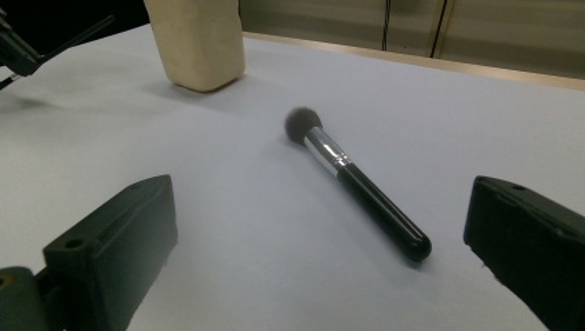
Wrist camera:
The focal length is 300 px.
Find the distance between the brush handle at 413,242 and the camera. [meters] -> Approximately 0.166 meters
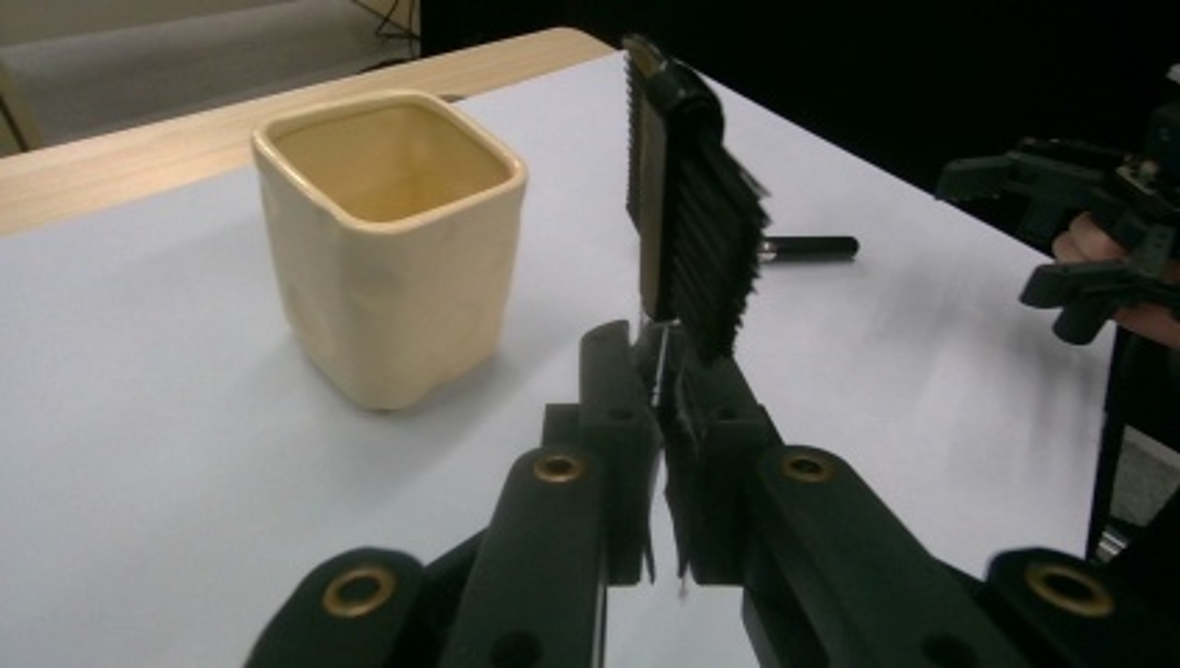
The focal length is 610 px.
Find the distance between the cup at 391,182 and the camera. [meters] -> Approximately 0.279 meters
